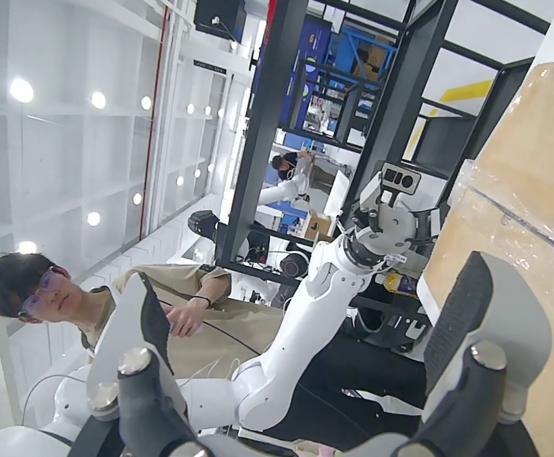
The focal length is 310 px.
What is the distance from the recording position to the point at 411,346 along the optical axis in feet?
4.936

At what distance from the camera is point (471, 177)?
285 millimetres

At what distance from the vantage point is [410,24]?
79.6 cm

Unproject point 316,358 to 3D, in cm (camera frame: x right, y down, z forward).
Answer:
(11.8, 39.0, 88.8)

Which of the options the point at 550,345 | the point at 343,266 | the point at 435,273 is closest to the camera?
the point at 550,345

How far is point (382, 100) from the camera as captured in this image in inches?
34.87

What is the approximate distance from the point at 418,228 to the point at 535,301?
330 millimetres

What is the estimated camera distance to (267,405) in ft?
1.784

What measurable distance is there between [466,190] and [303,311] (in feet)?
1.104

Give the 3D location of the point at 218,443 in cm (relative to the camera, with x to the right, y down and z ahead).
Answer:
(-1.2, 4.4, 6.2)

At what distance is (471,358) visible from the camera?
0.063 meters

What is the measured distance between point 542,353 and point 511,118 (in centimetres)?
27.9

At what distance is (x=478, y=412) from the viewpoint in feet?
0.184

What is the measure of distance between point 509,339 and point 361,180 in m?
0.941

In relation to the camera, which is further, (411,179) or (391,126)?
(391,126)

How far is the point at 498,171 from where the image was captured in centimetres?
25.7

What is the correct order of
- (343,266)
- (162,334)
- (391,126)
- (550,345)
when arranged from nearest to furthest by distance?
(550,345)
(162,334)
(343,266)
(391,126)

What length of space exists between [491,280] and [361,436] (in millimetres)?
935

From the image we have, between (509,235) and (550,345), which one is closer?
(550,345)

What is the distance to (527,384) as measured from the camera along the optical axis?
63 mm

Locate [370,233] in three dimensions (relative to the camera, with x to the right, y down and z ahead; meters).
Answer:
(0.119, 0.011, 0.381)

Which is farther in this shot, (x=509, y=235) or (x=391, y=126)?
(x=391, y=126)

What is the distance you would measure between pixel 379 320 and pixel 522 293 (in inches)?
63.44
